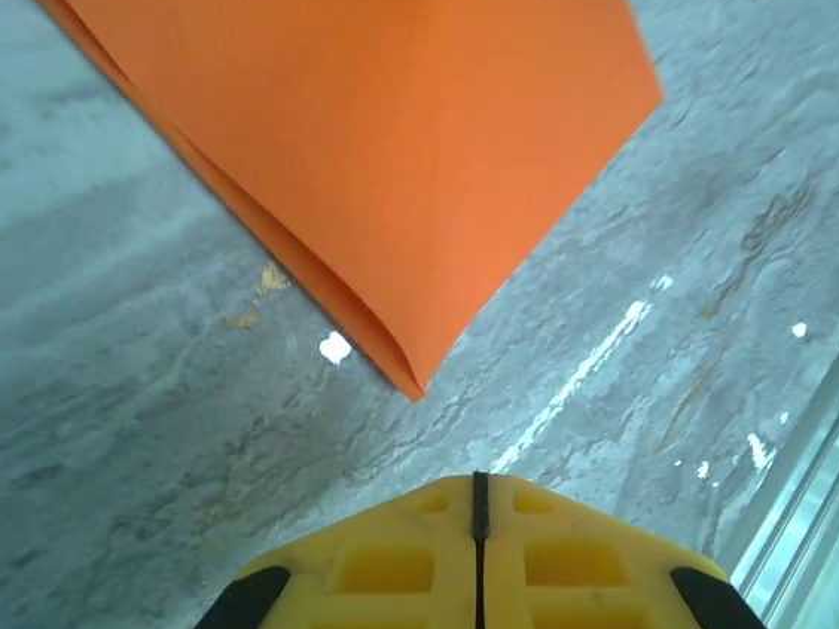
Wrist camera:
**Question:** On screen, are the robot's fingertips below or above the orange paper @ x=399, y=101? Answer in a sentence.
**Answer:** The robot's fingertips appear below the orange paper @ x=399, y=101 in the image.

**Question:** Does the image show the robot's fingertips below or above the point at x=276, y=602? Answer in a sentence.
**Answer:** In the image, the robot's fingertips are above the point at x=276, y=602.

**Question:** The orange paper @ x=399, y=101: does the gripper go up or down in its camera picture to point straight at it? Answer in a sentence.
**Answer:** Nudge it up.

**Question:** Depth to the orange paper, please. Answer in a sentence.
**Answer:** It's 9.7 centimeters away.

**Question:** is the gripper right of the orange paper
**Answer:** Yes

